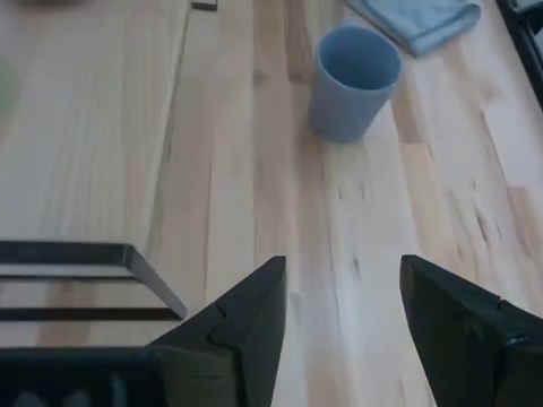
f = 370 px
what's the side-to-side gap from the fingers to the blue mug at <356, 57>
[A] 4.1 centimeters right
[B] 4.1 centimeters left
[A]
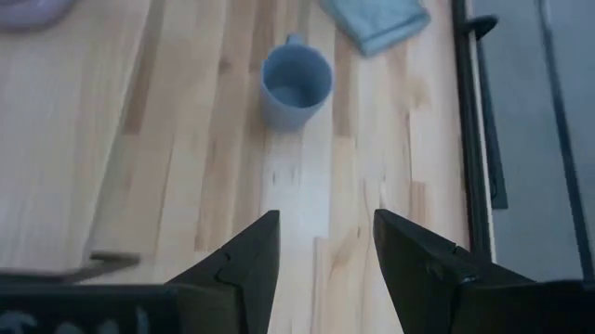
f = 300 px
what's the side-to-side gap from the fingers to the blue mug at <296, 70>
1.5 centimeters left
